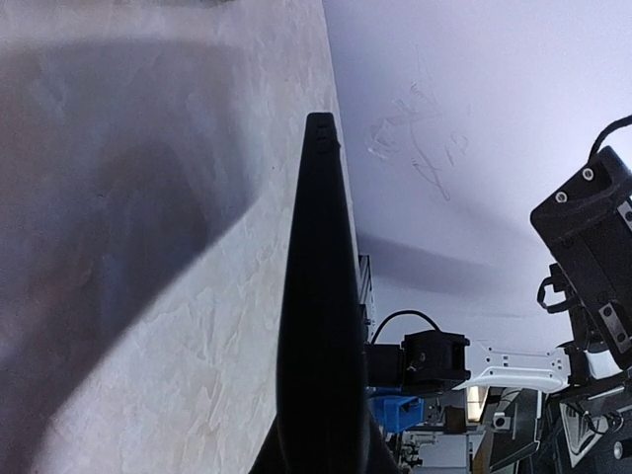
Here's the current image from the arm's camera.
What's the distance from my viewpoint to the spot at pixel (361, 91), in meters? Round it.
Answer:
Approx. 0.48m.
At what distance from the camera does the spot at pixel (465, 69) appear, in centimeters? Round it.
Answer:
Approx. 43cm.
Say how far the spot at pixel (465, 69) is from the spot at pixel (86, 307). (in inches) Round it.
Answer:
Approx. 20in.
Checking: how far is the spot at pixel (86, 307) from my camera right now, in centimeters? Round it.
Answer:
Approx. 9cm.
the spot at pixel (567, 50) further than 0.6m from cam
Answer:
No.
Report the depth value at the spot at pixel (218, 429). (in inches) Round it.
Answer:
Approx. 6in.
